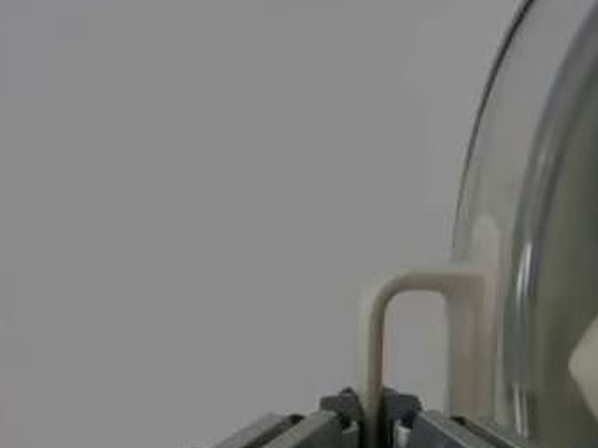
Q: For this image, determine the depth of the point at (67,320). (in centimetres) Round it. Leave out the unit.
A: 55
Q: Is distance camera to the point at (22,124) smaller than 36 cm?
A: nope
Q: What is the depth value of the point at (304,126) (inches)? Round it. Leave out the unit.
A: 21
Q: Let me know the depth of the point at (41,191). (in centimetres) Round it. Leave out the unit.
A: 55
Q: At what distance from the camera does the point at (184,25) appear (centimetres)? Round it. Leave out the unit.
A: 53
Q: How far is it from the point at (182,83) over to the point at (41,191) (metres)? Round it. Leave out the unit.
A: 0.16
